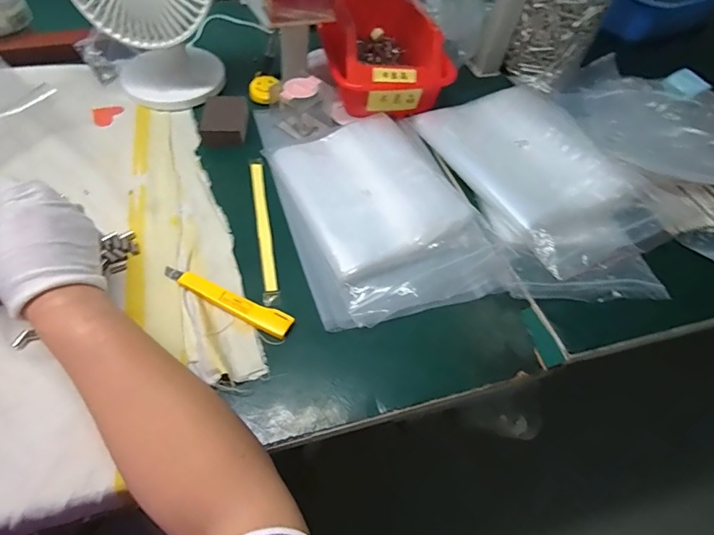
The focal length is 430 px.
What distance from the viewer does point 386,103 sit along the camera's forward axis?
538 millimetres

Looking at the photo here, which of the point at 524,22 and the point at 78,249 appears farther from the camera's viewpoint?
the point at 524,22

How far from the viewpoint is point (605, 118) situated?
0.60m

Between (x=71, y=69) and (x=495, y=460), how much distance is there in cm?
107.0

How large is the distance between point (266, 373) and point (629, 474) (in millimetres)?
793

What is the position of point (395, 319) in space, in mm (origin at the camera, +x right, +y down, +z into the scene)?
(33, 47, 392)

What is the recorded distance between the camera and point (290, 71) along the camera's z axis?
0.54m

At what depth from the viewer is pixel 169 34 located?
0.48m

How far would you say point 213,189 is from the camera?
0.46m

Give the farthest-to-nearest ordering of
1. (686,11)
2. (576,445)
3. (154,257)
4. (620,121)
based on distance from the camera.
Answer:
(576,445) > (686,11) > (620,121) > (154,257)

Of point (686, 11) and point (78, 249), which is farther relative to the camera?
point (686, 11)

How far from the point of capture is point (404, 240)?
0.41 m

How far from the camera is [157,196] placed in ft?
1.47

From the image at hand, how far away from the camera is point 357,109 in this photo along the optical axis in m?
0.54

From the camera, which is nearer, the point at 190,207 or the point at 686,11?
the point at 190,207

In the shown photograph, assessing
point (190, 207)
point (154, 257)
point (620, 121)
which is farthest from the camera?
point (620, 121)

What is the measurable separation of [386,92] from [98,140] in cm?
35.6

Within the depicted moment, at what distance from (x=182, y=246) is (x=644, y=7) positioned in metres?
0.85

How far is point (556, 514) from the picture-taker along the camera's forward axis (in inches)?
32.63

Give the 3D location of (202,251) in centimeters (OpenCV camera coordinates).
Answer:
(-15.5, -1.6, 41.3)

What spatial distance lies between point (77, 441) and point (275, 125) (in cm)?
41.4

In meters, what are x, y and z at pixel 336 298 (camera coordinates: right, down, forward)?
(-0.020, 0.028, 0.391)

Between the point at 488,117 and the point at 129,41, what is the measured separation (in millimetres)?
439
